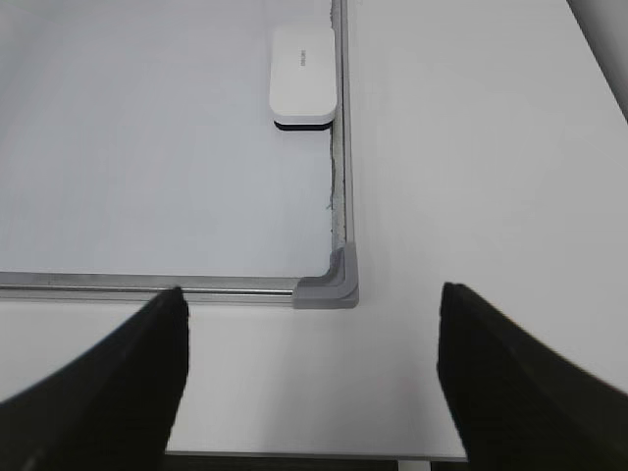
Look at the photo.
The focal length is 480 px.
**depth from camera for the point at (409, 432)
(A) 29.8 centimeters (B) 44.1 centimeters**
(A)

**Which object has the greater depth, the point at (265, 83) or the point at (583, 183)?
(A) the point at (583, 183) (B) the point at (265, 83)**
(B)

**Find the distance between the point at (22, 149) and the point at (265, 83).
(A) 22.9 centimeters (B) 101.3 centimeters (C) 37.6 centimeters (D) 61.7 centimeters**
(A)

